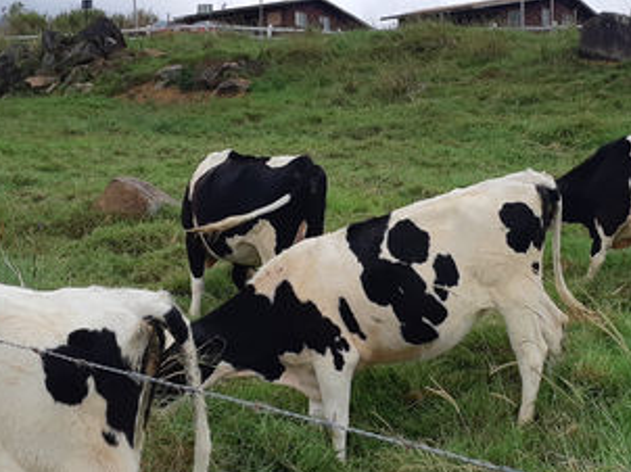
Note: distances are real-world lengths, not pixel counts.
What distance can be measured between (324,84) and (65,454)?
21715mm

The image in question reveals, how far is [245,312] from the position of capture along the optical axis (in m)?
5.56

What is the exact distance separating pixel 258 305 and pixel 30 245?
16.9 feet

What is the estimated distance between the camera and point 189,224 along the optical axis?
28.9 feet

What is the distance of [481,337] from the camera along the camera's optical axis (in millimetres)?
6440

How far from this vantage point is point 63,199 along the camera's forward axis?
12127 millimetres

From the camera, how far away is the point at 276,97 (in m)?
23.6

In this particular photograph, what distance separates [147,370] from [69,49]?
2588 cm

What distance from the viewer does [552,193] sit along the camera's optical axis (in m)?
6.03

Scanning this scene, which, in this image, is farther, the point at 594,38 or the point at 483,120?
the point at 594,38

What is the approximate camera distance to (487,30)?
2762 centimetres

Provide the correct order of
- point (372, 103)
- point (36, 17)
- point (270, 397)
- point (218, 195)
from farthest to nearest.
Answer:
point (36, 17), point (372, 103), point (218, 195), point (270, 397)

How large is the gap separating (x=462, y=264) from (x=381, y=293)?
537 millimetres

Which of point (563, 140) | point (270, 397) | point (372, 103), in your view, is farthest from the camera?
point (372, 103)

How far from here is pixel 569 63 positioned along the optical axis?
76.5ft

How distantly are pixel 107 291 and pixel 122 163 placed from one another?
12.1m

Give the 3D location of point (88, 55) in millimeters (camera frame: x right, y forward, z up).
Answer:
(-6452, 27624, 5187)

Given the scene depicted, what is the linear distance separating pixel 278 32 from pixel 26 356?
34547mm

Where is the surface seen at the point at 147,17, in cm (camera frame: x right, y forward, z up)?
(-711, 4085, 932)

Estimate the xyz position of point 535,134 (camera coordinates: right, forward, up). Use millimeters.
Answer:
(4087, 17008, 1881)

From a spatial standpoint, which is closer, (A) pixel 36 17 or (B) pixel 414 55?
(B) pixel 414 55

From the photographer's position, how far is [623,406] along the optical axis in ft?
15.9

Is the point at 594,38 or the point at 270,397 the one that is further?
the point at 594,38
